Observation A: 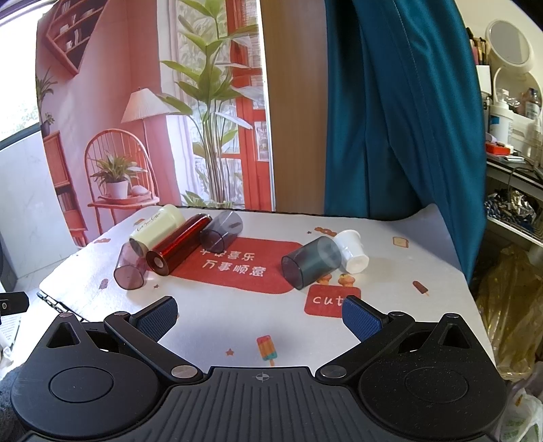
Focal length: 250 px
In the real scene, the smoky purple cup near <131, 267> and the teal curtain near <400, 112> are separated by 61.3 cm, point to point.
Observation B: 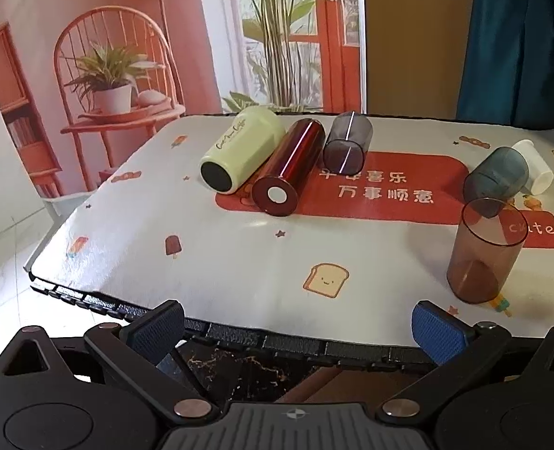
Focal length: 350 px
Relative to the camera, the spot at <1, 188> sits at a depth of 131.9 cm.
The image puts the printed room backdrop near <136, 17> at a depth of 76.7 cm.
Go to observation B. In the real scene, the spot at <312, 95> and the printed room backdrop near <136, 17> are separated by 52.7 cm, point to point.
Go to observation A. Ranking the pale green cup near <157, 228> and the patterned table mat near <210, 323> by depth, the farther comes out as the pale green cup.
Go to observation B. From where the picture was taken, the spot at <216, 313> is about 36.2 cm away.
